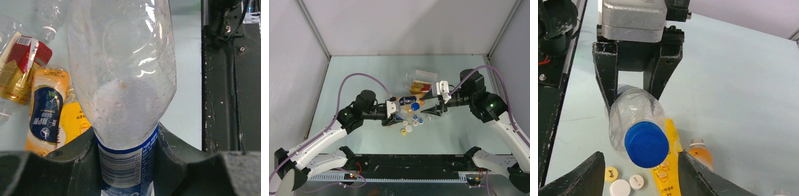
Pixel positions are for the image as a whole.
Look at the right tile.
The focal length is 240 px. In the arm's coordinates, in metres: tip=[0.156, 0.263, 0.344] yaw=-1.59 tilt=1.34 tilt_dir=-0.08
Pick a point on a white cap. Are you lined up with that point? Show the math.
White cap: pixel (620, 189)
Going straight down, the gripper lands at: (633, 165)
Offset right in the image ~ 0.040 m (measured parallel to the ground, though from here the point appears left of the landing spot)
Offset up in the image ~ 0.045 m (measured parallel to the ground, though from here the point appears below the landing spot)
Image right, in the arm's axes = (cos(yaw), sin(yaw)) = (cos(-1.59), sin(-1.59)) = (-0.019, -1.000)
Image up, in the arm's axes = (-sin(yaw), cos(yaw)) = (1.000, -0.019)
Move = offset right * image right + offset up * image up = 0.040 * (-0.019, -1.000) + 0.045 * (1.000, -0.019) = (0.044, -0.041) m
New position = tip + move = (0.156, 0.263) + (0.044, -0.041) = (0.200, 0.222) m
Distance to move = sqrt(0.044**2 + (-0.041)**2) = 0.060 m
Lined up (within 0.02 m)? 0.060 >= 0.02, so no
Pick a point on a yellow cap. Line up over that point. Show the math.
Yellow cap: pixel (611, 173)
Going straight down, the gripper lands at: (633, 165)
Offset right in the image ~ 0.022 m (measured parallel to the ground, though from here the point appears left of the landing spot)
Offset up in the image ~ 0.074 m (measured parallel to the ground, though from here the point appears below the landing spot)
Image right, in the arm's axes = (cos(yaw), sin(yaw)) = (cos(-1.59), sin(-1.59)) = (-0.019, -1.000)
Image up, in the arm's axes = (-sin(yaw), cos(yaw)) = (1.000, -0.019)
Move = offset right * image right + offset up * image up = 0.022 * (-0.019, -1.000) + 0.074 * (1.000, -0.019) = (0.074, -0.023) m
New position = tip + move = (0.156, 0.263) + (0.074, -0.023) = (0.230, 0.240) m
Distance to move = sqrt(0.074**2 + (-0.023)**2) = 0.077 m
Lined up to begin with (within 0.02 m)? 0.077 >= 0.02, so no
